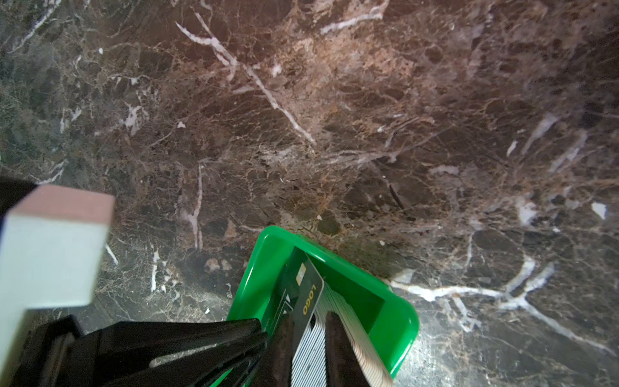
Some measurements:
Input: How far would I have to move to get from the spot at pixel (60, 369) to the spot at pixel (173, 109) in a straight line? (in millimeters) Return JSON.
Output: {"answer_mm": 183}
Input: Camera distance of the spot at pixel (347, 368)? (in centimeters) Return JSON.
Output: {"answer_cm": 6.3}
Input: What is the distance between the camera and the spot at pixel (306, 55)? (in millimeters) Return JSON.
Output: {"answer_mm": 160}
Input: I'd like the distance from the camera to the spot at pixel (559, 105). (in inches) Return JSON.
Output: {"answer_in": 4.6}
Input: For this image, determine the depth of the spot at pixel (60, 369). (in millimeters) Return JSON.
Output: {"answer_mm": 96}
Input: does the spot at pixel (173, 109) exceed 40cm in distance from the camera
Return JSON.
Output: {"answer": false}
